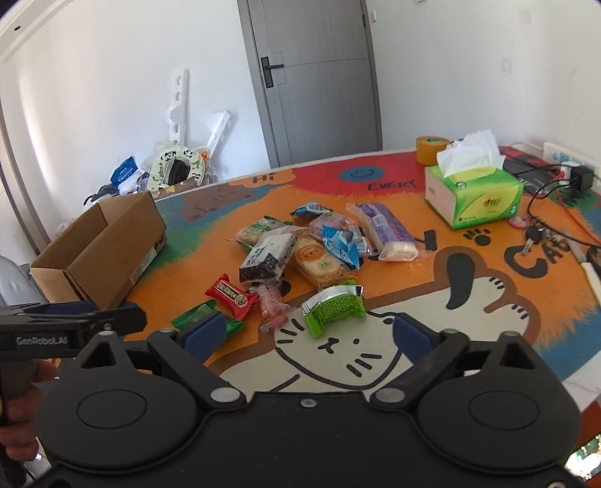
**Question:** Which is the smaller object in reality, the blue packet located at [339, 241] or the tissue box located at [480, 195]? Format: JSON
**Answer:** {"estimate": "blue packet"}

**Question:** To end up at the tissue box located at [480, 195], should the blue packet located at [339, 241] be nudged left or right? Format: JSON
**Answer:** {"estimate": "right"}

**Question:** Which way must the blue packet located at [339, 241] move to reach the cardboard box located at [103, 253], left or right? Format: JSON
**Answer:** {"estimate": "left"}

